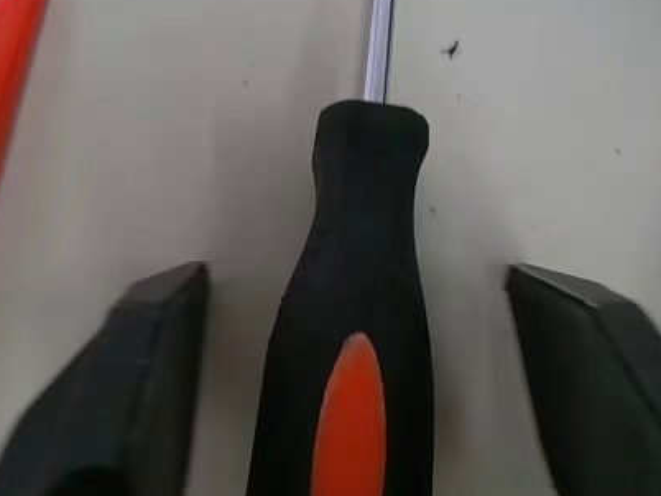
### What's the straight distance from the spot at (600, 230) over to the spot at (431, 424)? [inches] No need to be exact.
Roughly 2 in

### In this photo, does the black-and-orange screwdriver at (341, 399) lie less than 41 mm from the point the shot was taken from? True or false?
False

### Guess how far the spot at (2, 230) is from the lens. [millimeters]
Roughly 100 mm

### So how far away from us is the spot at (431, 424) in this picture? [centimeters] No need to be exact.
Roughly 9 cm

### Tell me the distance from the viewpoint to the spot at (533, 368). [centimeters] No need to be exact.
Roughly 9 cm

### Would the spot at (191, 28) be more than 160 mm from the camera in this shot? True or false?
False

